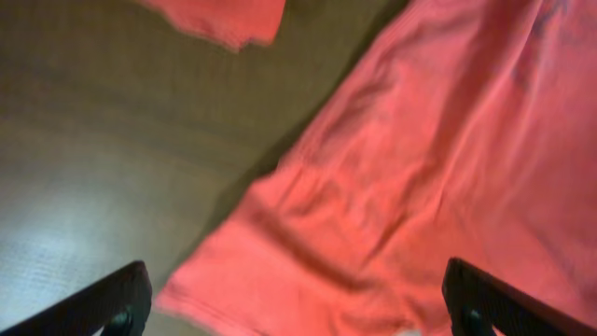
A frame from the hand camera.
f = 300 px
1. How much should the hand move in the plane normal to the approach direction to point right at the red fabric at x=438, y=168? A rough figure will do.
Right by 5 inches / down by 2 inches
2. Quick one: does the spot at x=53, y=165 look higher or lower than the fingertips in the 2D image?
Higher
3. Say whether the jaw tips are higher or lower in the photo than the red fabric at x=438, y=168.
Lower
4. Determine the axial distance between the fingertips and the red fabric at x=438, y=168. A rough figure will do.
7 inches
